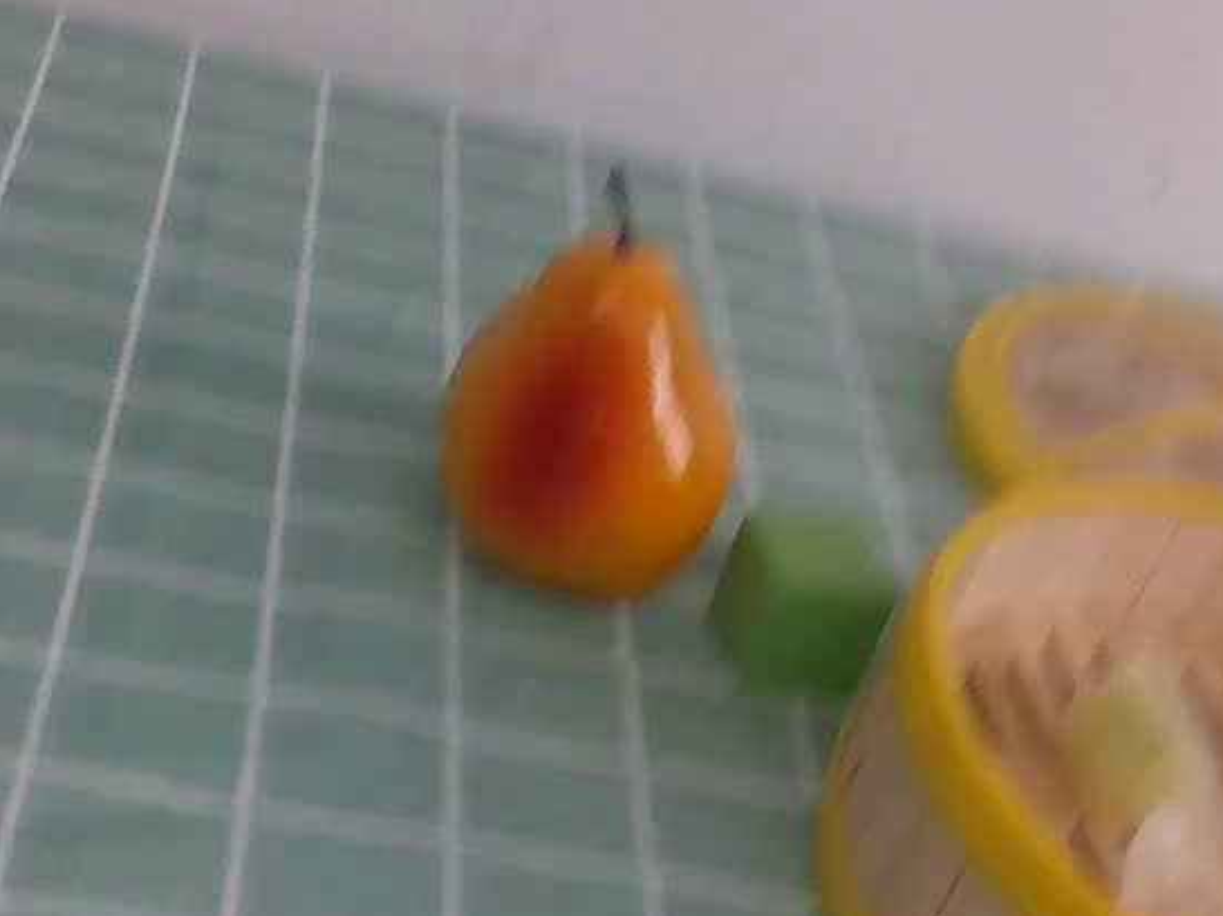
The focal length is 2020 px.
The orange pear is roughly 79 mm across.
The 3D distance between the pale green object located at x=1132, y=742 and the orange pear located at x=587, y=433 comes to 154 mm.
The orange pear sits 511 mm from the camera.
